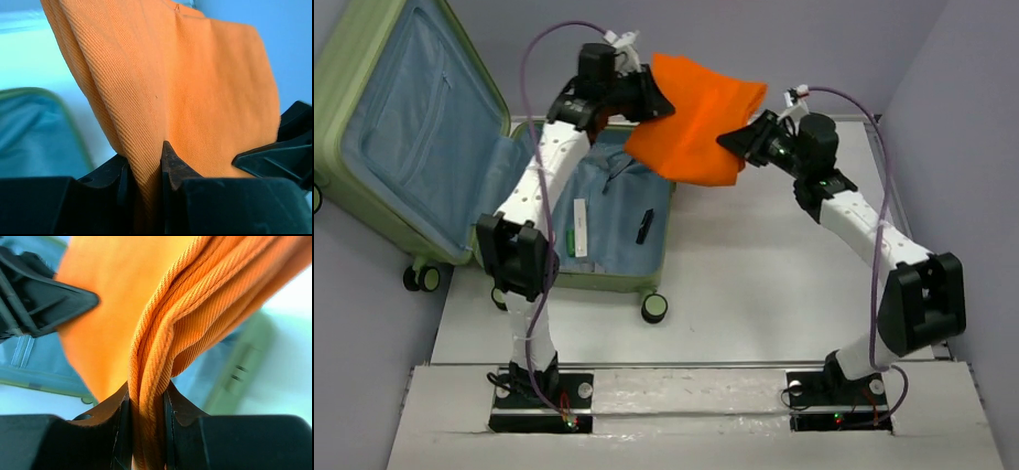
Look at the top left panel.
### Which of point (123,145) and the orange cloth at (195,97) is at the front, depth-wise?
point (123,145)

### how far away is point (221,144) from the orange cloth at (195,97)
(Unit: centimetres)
5.7 centimetres

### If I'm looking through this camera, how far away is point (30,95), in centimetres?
28.0 centimetres

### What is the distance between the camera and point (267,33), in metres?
0.591 metres

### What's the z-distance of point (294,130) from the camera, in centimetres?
23.6 centimetres

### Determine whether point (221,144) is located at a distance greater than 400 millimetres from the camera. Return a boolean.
false

